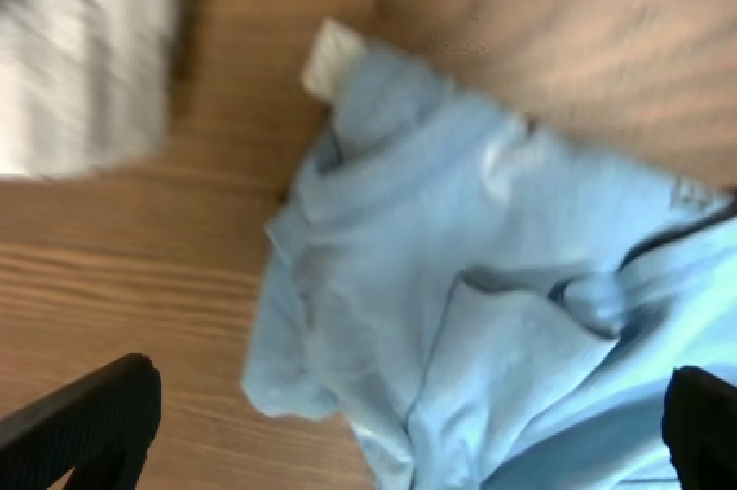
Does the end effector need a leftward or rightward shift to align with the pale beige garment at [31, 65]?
Left.

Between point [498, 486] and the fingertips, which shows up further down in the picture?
Point [498, 486].

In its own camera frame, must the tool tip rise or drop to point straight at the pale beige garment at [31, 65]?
Up.

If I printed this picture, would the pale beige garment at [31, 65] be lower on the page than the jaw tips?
No.

